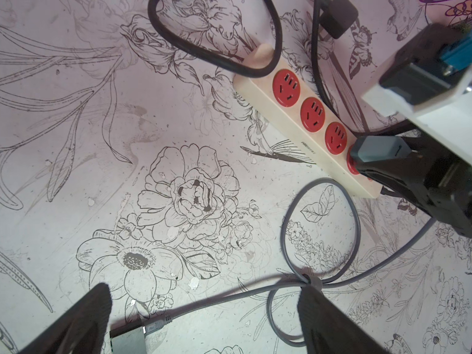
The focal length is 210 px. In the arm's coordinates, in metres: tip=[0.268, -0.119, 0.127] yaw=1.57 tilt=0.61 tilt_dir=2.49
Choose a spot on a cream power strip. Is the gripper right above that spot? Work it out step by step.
Cream power strip: at (278, 93)
Going straight down, the gripper lands at: (160, 234)
Error right in the image ≈ 0.118 m
Error up in the image ≈ 0.136 m
Image right, in the arm's axes = (cos(yaw), sin(yaw)) = (cos(1.57), sin(1.57)) = (0.001, 1.000)
Image up, in the arm's axes = (-sin(yaw), cos(yaw)) = (-1.000, 0.001)
Move = error right · image right + error up · image up = 0.118 · (0.001, 1.000) + 0.136 · (-1.000, 0.001) = (-0.136, 0.118) m
Goal = tip + move = (0.268, -0.119) + (-0.136, 0.118) = (0.132, -0.001) m
Distance to move = √((-0.136)² + 0.118²) = 0.180 m
Lined up (within 0.02 m)? 0.180 ≥ 0.02, so no
